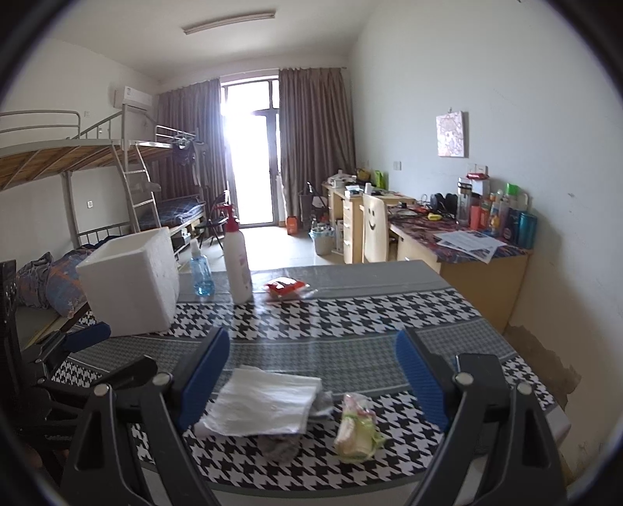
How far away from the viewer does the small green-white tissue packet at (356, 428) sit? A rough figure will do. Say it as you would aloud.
Nineteen centimetres.
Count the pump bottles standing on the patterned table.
There are two pump bottles on the table.
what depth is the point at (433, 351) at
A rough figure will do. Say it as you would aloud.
Thirty-two centimetres.
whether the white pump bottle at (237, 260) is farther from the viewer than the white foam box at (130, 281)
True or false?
True.
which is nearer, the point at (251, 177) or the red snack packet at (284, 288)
The red snack packet at (284, 288).
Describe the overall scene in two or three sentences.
A dorm-style room has a metal bunk bed on the left, desks along the right wall and a bright glass door with dark curtains at the back. In front is a table with a houndstooth-patterned cover, holding a white box, two pump bottles, some packets and a folded white cloth or sheet. Dark gripper jaws with blue pads reach in from the bottom of the view.
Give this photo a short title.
Robot grippers at a dorm room table
